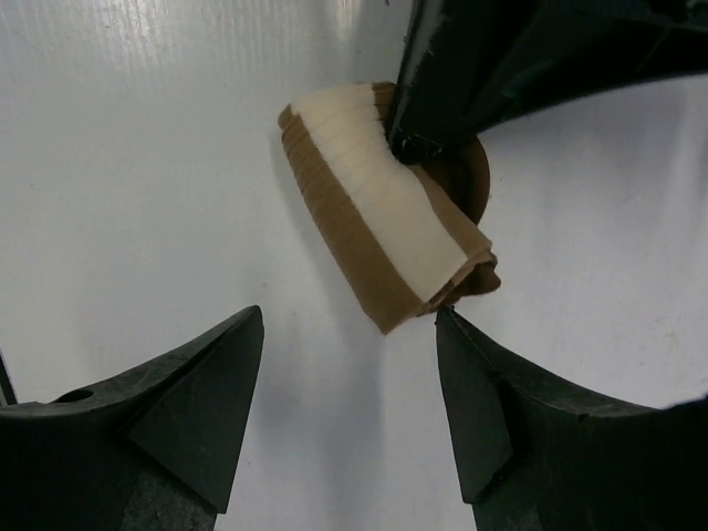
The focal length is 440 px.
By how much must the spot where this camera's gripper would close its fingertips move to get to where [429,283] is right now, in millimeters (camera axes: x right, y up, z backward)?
(29, 11, -3)

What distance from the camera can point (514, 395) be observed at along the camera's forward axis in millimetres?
76

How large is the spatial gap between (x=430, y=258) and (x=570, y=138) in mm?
105

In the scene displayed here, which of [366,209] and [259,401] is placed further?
[259,401]

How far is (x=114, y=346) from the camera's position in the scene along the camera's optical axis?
0.188 meters

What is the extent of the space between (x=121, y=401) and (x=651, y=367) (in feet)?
0.925

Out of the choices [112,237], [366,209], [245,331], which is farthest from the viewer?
[112,237]

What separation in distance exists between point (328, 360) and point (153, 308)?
82 mm

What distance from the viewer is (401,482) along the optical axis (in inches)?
9.54

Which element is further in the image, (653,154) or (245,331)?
(653,154)

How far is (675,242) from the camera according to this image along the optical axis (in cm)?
23.2

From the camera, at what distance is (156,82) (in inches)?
6.38

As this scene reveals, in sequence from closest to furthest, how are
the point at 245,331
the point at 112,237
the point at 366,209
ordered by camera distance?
the point at 245,331 < the point at 366,209 < the point at 112,237

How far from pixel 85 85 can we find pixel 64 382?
124 mm

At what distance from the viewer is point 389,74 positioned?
17.8 cm

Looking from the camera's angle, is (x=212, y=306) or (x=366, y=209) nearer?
(x=366, y=209)

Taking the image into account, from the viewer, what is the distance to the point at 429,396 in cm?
22.9

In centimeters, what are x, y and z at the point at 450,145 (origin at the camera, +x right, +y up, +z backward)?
(3.3, 4.4, -16.1)

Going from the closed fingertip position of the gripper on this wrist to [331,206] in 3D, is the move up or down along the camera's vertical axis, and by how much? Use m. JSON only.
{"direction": "up", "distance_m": 0.038}

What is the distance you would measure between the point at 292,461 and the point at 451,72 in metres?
0.196

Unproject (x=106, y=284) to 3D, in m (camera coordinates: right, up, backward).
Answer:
(-0.107, -0.009, -0.180)

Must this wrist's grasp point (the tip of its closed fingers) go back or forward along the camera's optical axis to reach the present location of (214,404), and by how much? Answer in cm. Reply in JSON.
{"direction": "back", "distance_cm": 4.8}

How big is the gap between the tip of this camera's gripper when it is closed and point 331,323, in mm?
57

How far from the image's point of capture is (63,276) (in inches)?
6.90

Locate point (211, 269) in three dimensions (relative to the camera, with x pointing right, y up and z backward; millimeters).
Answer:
(-65, -3, -186)

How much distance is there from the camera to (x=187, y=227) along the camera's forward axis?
7.06 inches

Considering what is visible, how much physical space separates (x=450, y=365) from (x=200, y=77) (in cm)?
13.8
